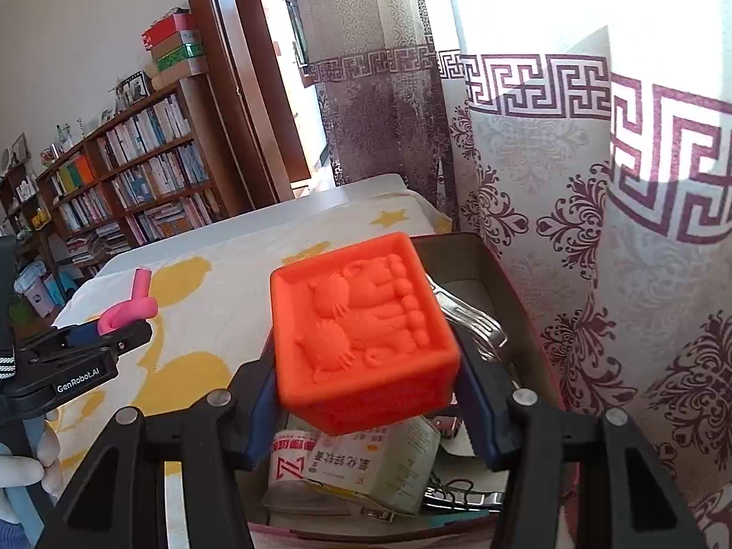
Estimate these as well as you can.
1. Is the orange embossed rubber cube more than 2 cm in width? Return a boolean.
true
